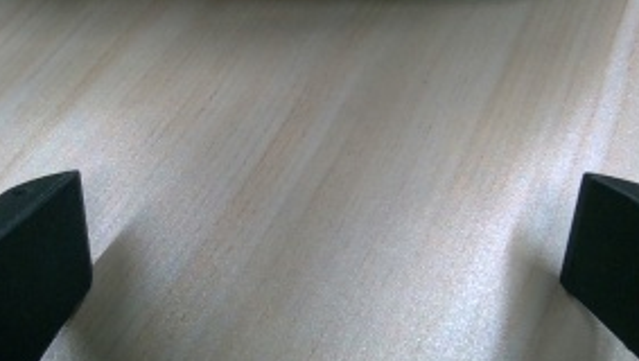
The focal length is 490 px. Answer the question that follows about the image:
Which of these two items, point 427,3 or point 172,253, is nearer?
point 172,253

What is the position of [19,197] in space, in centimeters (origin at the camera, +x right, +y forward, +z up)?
(-4.5, 6.9, -0.3)

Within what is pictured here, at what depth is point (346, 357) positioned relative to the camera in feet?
0.31

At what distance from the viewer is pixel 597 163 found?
116mm

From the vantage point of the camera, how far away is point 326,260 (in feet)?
0.33

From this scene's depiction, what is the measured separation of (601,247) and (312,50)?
0.08 meters

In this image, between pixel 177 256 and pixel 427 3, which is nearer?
pixel 177 256

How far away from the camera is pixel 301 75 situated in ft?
0.39

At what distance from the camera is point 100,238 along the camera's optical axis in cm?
9.9

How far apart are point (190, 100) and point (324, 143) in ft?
0.11

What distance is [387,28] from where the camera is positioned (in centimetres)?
12.8

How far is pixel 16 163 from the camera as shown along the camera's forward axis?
0.341 feet

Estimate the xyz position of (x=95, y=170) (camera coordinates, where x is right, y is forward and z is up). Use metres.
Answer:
(-0.050, 0.105, 0.002)

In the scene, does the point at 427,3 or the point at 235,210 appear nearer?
the point at 235,210

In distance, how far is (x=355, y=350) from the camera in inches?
3.75

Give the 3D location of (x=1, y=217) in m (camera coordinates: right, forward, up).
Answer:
(-0.044, 0.064, -0.005)

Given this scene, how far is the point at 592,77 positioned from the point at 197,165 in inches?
3.93

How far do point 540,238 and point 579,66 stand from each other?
0.162ft

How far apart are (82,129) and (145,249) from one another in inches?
1.32

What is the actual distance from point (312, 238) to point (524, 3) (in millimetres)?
89

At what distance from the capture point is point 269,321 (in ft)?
0.31
